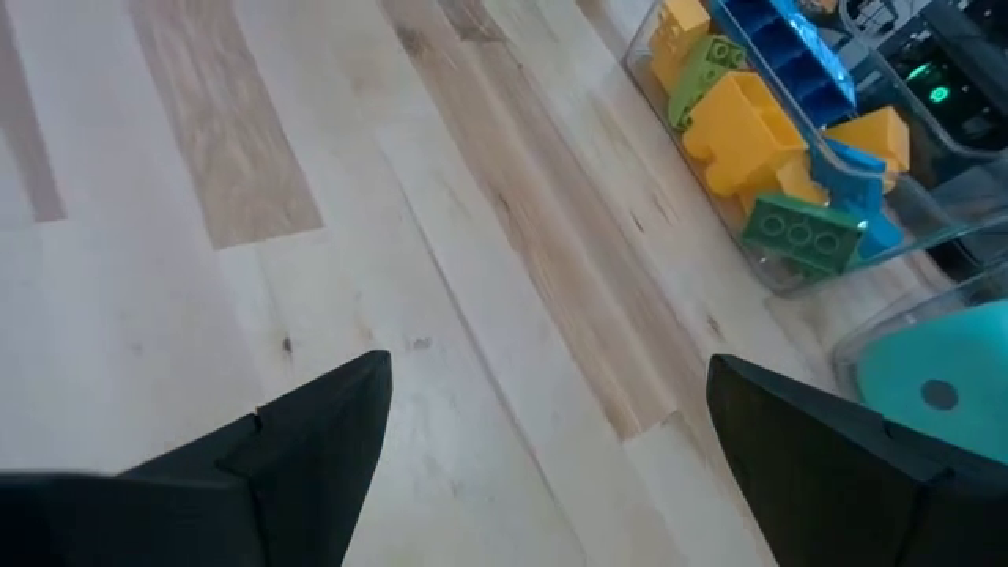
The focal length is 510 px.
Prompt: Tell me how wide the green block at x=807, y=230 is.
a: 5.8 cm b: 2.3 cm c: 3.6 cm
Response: c

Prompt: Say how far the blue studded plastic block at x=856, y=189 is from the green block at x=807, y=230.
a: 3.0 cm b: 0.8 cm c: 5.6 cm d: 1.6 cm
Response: c

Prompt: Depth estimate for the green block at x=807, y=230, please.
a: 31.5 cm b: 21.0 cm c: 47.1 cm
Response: a

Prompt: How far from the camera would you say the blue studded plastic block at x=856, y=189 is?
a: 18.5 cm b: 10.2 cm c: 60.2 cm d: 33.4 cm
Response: d

